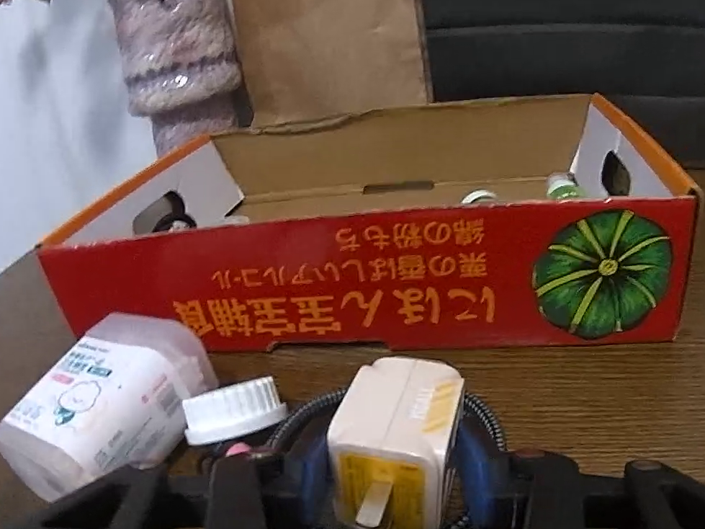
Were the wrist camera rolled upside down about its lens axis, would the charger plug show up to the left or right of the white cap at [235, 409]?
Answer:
left
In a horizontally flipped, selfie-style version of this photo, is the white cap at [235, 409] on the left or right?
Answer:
right
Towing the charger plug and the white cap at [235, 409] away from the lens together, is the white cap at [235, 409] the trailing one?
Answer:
no
